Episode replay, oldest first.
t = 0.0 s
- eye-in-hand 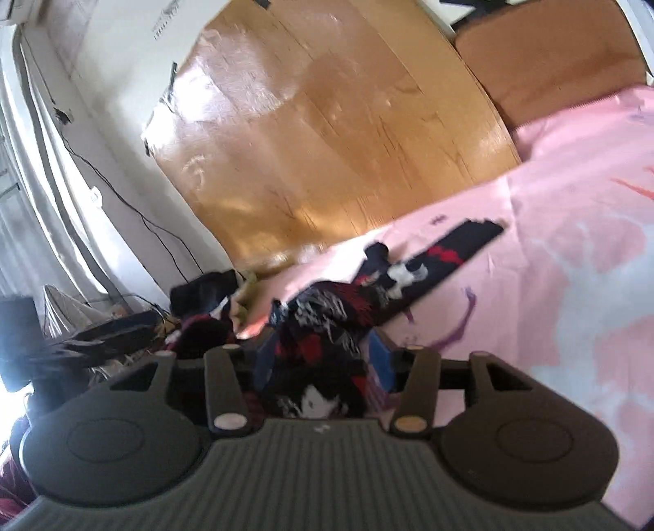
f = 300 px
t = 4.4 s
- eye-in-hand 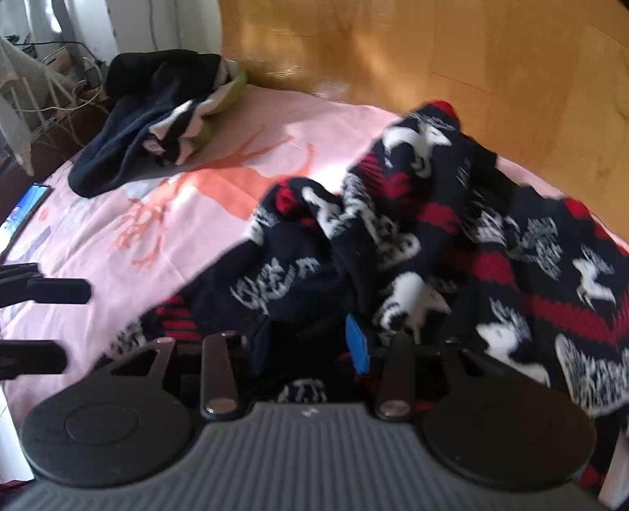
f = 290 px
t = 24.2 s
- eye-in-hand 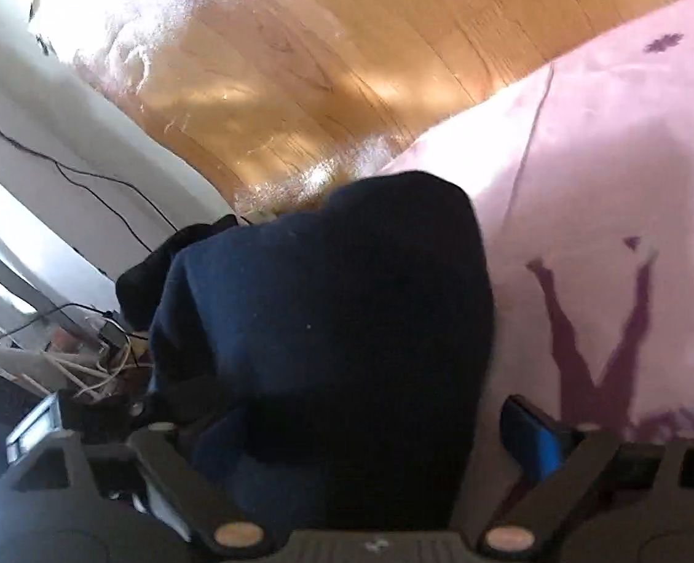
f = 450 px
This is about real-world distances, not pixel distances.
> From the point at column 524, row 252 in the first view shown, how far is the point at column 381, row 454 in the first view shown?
I'd say 235 mm.
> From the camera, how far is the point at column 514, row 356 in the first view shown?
150 mm from the camera.
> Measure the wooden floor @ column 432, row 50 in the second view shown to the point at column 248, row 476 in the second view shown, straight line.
roughly 371 mm
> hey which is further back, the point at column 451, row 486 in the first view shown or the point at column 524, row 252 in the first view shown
The point at column 524, row 252 in the first view shown, it's more distant.
